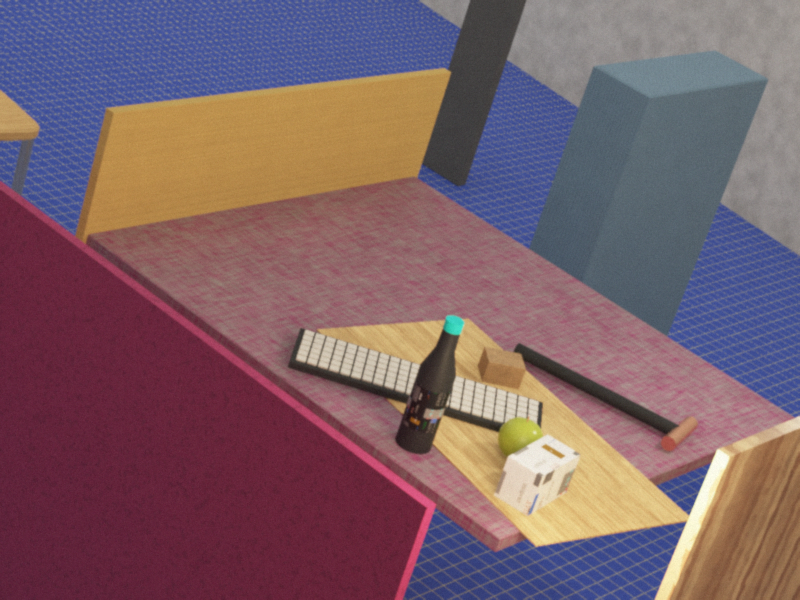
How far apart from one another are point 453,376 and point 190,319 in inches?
20.34

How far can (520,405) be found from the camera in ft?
11.297

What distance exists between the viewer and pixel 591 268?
476.6cm

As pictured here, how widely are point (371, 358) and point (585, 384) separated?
0.403 metres

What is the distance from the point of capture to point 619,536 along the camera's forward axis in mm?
4811

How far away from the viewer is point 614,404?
140.23 inches

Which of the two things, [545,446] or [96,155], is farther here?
[96,155]

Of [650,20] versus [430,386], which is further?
[650,20]

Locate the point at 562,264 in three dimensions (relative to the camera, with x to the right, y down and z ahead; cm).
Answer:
(38.2, -8.3, 479.4)

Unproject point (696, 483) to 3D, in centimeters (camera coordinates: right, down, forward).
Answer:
(75.0, 46.4, 515.5)

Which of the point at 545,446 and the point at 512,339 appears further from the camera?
the point at 512,339

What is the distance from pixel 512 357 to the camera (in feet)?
11.609

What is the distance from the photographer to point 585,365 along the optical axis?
3698 millimetres

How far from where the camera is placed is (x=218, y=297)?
3517mm

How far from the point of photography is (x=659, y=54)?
714.6 cm

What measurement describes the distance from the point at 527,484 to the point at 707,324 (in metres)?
3.002

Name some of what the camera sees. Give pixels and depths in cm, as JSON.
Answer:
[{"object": "hammer", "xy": [612, 398], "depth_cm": 356.2}, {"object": "box", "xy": [501, 367], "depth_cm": 350.7}]

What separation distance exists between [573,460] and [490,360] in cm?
34.7
